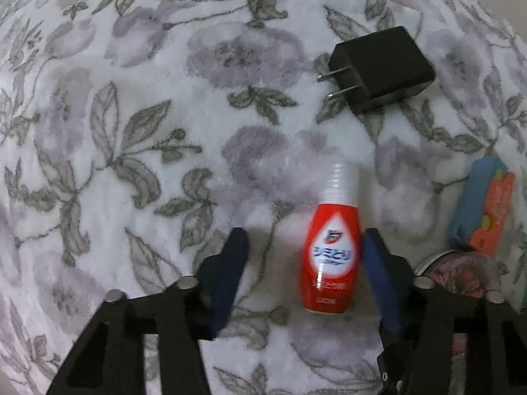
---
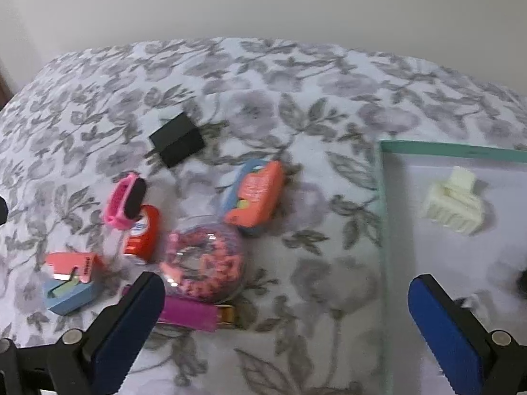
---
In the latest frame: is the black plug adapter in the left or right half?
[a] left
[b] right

[a]

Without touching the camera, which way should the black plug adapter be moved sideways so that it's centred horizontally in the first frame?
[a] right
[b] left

[b]

